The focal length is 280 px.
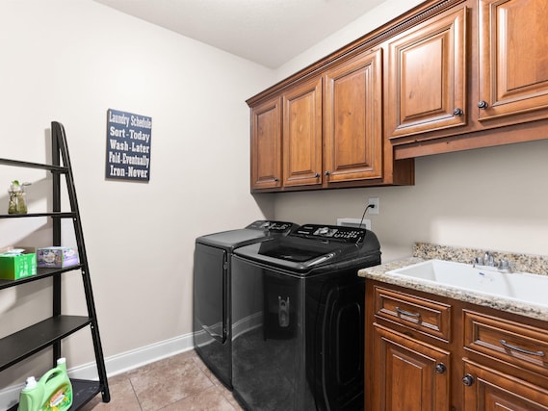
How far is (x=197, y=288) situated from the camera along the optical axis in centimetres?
229

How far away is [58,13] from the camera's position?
71.2 inches

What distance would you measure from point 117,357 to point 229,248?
46.2 inches

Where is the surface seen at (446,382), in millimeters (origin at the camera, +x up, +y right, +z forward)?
(-711, 692, 1110)

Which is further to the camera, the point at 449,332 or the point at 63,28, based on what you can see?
the point at 63,28

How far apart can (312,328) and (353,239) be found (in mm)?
670

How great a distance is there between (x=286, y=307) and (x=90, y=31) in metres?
2.22

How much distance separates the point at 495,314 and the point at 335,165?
1165mm

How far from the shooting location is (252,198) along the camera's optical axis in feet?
9.04

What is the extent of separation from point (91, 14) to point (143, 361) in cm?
252

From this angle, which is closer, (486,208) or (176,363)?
(486,208)

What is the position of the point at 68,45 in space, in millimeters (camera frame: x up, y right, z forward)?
(1049, -1346, 1847)

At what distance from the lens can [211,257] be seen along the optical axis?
2.08 meters

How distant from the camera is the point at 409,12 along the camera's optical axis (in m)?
1.43

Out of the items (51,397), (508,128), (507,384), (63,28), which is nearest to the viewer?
(507,384)

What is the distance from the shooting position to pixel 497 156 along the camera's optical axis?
146cm

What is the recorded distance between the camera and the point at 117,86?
2034mm

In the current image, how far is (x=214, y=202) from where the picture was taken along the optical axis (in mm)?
2503

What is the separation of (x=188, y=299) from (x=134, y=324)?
1.40 ft

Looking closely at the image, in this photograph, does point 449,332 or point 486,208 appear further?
point 486,208

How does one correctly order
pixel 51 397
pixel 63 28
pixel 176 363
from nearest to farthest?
pixel 51 397
pixel 63 28
pixel 176 363

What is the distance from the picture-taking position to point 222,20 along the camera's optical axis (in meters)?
2.13

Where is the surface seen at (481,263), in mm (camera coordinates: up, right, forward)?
(-304, 1091, 1454)
